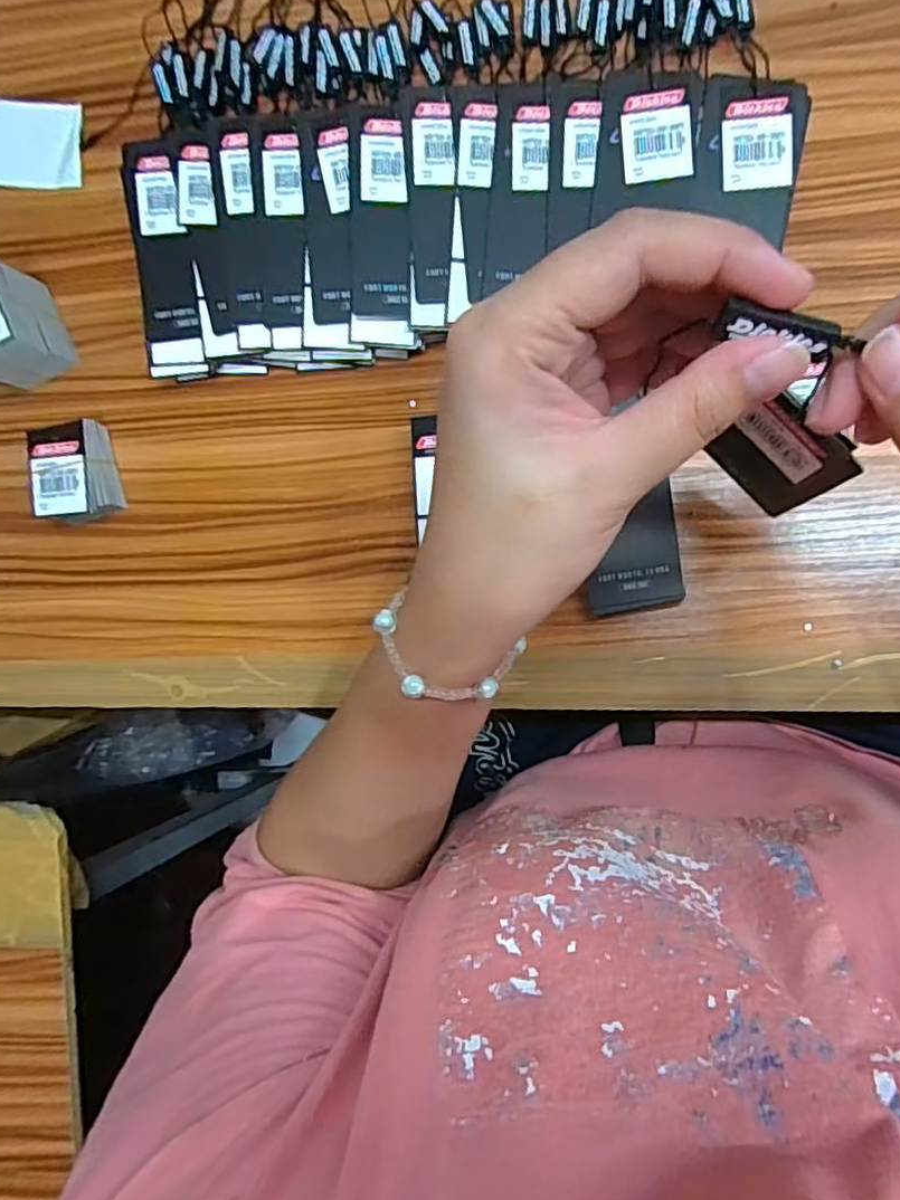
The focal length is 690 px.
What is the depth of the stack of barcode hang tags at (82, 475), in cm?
40.7
